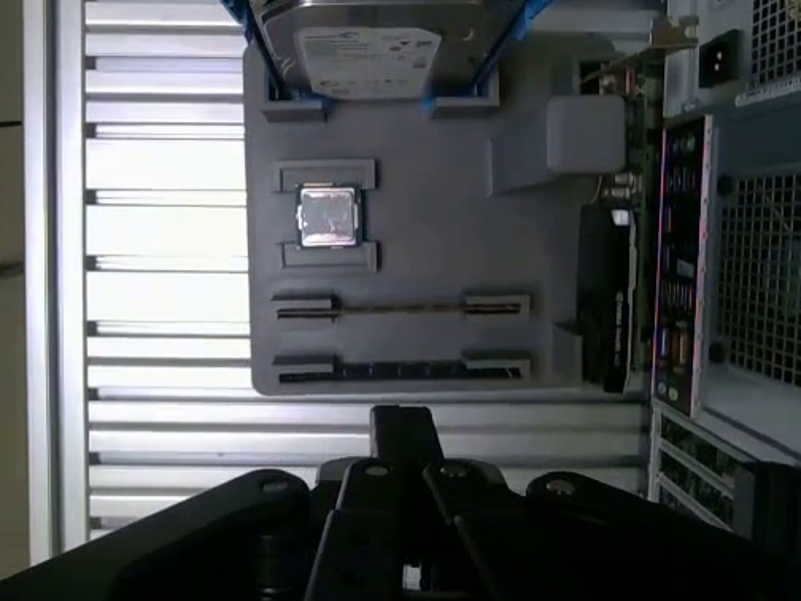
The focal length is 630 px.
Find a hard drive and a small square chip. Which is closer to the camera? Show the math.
Hard drive: pixel (382, 21), depth ≈ 23.7 cm
Small square chip: pixel (326, 207), depth ≈ 35.4 cm
Compare the depths: 23.7 < 35.4
Answer: hard drive
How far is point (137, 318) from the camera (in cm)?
37.6
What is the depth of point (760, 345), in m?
0.27
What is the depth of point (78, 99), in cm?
36.9
